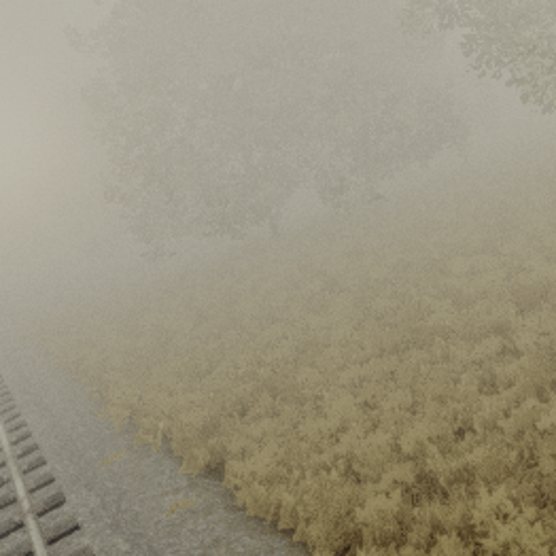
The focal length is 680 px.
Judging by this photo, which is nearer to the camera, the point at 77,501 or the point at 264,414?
the point at 77,501

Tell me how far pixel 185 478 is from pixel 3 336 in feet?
100

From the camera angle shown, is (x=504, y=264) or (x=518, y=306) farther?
(x=504, y=264)

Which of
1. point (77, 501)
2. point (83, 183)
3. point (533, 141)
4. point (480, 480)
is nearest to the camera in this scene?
point (480, 480)

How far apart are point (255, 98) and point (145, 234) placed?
9.80m

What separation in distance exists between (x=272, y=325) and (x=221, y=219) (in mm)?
15464

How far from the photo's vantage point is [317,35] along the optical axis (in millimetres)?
34298

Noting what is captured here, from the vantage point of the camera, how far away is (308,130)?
1369 inches

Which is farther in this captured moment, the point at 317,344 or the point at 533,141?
the point at 533,141

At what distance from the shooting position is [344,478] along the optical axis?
30.7 ft

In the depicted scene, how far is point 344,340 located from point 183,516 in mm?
6164

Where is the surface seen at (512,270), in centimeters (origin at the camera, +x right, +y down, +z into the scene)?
(531, -18, 1507)

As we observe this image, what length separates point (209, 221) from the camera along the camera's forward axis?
3401 cm

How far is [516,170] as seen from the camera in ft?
97.7

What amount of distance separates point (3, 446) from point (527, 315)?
10.8 m

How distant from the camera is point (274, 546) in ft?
27.2

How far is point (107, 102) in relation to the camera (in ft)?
108

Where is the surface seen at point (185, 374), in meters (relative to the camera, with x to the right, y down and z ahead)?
(-2.02, 2.05, 17.05)

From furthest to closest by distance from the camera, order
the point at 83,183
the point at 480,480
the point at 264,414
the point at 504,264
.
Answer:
the point at 83,183, the point at 504,264, the point at 264,414, the point at 480,480

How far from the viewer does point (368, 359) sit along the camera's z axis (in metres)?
13.7
